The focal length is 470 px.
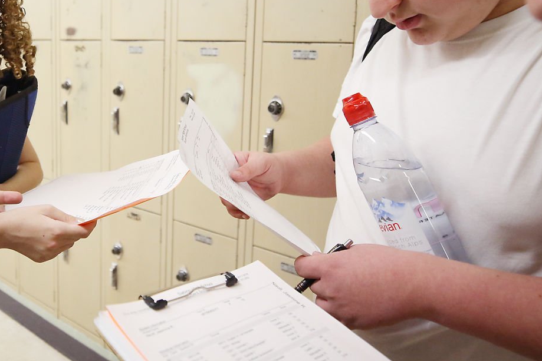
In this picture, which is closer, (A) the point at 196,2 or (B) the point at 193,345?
(B) the point at 193,345

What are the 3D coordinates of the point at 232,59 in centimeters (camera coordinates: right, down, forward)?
(-17, -51, 196)

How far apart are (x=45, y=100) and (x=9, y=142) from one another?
1712mm

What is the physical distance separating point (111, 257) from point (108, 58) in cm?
106

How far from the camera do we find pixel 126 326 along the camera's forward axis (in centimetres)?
68

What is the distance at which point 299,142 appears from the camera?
189 centimetres

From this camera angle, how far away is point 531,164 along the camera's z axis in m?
0.81

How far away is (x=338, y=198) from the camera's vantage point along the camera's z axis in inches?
42.9

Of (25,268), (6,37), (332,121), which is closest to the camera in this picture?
(6,37)

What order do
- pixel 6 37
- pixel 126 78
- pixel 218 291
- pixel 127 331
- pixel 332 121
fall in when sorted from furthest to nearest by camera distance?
pixel 126 78, pixel 332 121, pixel 6 37, pixel 218 291, pixel 127 331

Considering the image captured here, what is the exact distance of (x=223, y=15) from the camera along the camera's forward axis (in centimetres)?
194

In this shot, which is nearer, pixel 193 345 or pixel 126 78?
pixel 193 345

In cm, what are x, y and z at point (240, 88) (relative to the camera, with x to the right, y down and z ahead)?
(-13, -39, 197)

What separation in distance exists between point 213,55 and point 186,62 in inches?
5.8

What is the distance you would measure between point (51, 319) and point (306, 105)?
2.07 meters

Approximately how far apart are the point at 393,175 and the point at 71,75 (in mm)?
2090

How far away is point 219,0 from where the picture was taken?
193 cm

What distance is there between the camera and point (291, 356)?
71 cm

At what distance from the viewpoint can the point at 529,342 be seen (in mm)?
761

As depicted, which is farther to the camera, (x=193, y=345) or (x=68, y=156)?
(x=68, y=156)

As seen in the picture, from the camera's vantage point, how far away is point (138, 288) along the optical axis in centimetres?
242

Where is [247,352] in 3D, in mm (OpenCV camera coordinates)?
(-39, 234, 694)

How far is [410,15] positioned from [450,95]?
0.53 feet
